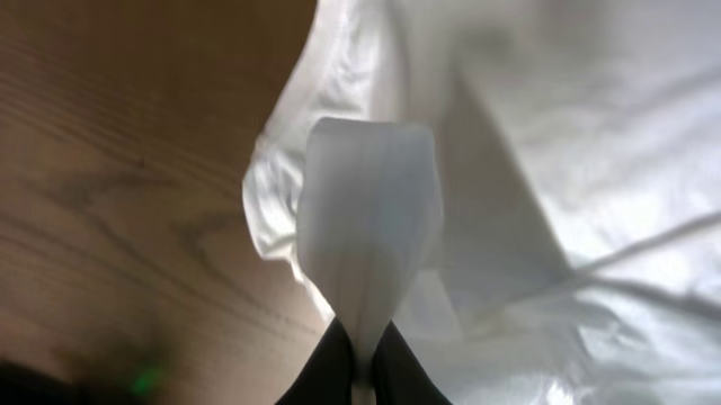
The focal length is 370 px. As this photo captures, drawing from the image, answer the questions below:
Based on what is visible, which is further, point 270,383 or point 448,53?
point 270,383

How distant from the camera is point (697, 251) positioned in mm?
217

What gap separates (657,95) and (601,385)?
7.44 inches

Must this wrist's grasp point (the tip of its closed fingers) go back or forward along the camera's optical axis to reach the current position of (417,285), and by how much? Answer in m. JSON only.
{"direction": "forward", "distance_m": 0.150}

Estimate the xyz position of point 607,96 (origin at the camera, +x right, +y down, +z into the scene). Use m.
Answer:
(0.143, -0.063, 0.213)

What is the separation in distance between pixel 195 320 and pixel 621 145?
0.309m

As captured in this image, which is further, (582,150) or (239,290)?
(239,290)

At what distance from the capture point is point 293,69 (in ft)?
0.757

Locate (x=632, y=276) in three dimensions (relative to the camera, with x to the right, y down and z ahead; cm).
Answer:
(16.9, 4.6, 22.8)

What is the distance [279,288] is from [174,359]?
0.107 meters

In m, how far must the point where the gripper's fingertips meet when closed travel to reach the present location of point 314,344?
0.185

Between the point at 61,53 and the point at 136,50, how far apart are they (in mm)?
56

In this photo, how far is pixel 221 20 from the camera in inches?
9.11

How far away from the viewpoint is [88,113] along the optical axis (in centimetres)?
25.3

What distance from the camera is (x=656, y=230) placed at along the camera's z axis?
0.725 ft

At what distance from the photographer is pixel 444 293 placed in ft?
0.800

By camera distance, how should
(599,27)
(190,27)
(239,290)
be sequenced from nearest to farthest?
(599,27)
(190,27)
(239,290)

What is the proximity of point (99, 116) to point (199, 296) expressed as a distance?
0.474 feet

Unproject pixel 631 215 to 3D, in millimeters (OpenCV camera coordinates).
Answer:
(163, 8, 221)

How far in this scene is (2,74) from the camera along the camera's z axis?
10.03 inches

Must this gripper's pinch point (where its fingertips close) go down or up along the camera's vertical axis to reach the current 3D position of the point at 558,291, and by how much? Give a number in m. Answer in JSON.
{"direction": "down", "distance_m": 0.024}

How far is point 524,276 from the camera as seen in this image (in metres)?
0.237

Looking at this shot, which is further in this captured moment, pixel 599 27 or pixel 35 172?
pixel 35 172

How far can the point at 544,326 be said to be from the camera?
0.790 ft

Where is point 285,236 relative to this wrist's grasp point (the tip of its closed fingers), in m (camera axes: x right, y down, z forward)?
(-0.047, -0.013, 0.131)

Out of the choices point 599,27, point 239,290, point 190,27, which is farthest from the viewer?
point 239,290

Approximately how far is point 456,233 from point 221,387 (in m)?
0.212
